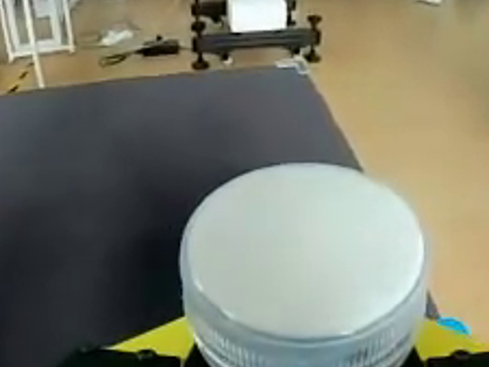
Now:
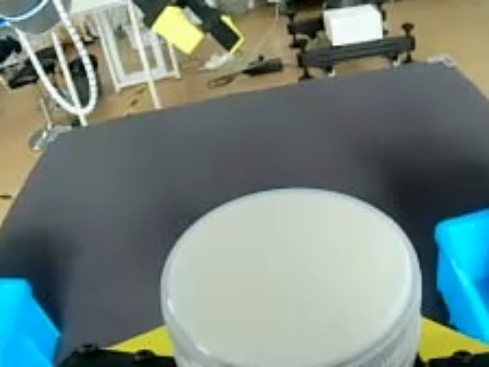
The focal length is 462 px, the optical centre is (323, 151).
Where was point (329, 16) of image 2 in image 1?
[232, 0]
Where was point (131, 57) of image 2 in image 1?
[25, 26]
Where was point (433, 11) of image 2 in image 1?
[349, 7]
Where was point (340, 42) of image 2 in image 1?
[239, 28]
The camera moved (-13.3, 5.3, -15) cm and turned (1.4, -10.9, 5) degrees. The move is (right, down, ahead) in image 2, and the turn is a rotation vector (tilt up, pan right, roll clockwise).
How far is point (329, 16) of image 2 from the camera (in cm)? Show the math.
Same point in image 1: (232, 0)
Lens distortion: too large to triangulate
Depth by eye ≈ 250.9 cm
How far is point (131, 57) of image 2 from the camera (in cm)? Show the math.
Same point in image 1: (25, 26)
Lens distortion: too large to triangulate
Depth by eye ≈ 316.5 cm
